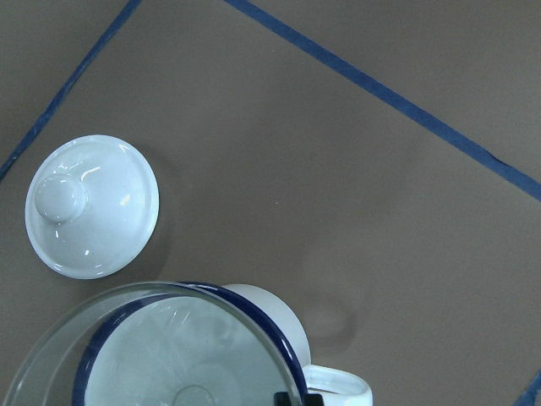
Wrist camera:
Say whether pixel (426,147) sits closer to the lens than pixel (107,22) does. Yes.
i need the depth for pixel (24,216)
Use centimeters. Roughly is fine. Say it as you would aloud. Thirty-one centimetres.
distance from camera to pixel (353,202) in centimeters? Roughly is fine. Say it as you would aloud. Twenty-seven centimetres.
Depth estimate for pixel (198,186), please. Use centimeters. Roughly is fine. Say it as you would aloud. Twenty-nine centimetres.
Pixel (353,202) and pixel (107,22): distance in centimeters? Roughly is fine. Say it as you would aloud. Twenty-five centimetres.
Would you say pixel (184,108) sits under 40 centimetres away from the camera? Yes.
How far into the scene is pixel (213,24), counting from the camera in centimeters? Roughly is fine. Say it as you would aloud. Thirty-one centimetres.
